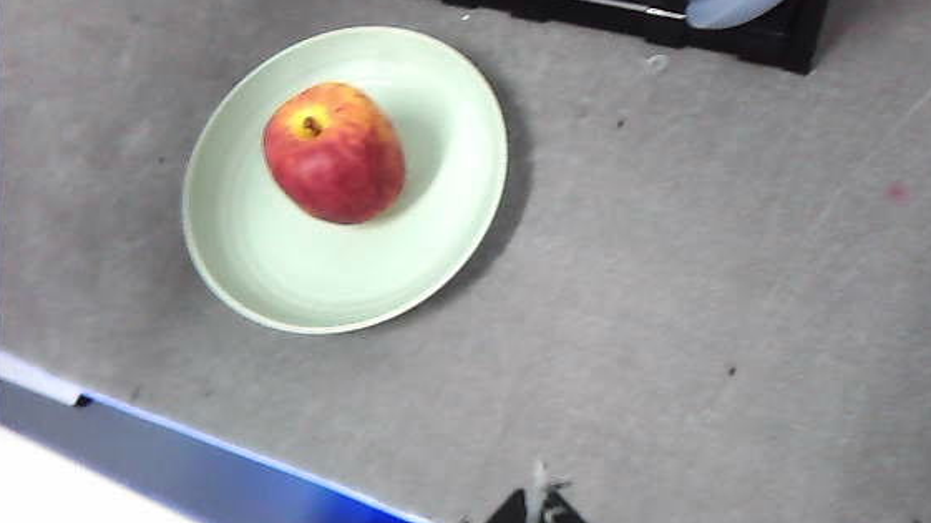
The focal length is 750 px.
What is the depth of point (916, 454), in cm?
37.2
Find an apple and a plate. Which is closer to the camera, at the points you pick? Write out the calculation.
Apple: at (331, 143), depth ~ 39.2 cm
Plate: at (301, 274), depth ~ 45.3 cm
Comparison: 39.2 < 45.3
Answer: apple
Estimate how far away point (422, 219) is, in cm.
45.1
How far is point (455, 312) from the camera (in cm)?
43.4
